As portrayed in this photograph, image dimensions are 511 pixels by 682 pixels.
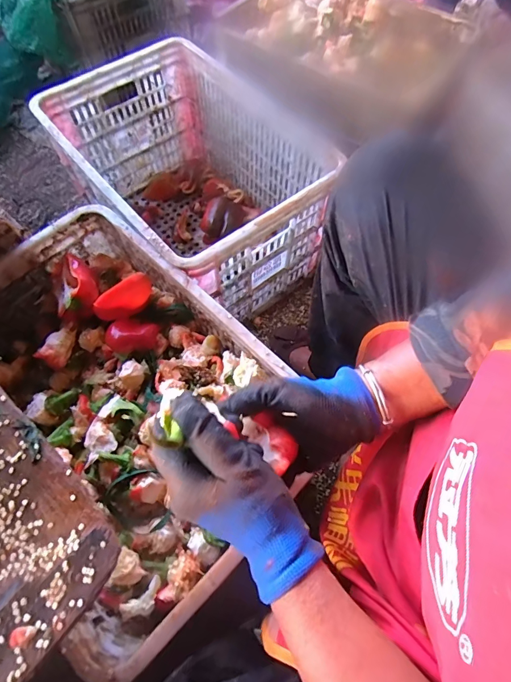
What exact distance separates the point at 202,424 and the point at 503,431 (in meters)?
0.187

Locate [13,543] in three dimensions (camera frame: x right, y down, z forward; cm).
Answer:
(-21.1, 17.6, 32.8)

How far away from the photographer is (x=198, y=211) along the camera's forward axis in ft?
3.108

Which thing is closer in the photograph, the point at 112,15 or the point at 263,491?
the point at 263,491

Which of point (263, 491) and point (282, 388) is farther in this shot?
point (282, 388)

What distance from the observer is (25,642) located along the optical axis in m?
0.294

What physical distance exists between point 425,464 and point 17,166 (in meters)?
1.235

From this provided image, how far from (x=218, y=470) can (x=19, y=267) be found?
49.3 cm

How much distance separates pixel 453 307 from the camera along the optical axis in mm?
333

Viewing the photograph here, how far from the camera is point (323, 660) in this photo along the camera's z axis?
0.761ft

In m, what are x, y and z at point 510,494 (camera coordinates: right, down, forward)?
(0.118, 0.071, 0.174)

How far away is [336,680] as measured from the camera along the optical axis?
0.226 metres

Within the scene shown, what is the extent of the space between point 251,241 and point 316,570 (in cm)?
45.9

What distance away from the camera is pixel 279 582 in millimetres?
256

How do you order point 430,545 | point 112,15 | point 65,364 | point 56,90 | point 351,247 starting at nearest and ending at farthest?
point 430,545 < point 351,247 < point 65,364 < point 56,90 < point 112,15

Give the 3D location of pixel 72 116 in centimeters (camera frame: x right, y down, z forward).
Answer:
(-37.3, -45.8, 76.7)

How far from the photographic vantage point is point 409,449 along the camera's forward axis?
33.8 cm

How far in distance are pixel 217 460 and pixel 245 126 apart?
748 mm

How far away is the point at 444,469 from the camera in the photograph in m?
0.254

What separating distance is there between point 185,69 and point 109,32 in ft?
1.067

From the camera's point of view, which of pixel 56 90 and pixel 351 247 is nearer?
pixel 351 247

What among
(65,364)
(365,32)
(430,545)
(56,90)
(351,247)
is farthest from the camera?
(365,32)

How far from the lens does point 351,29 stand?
827 mm
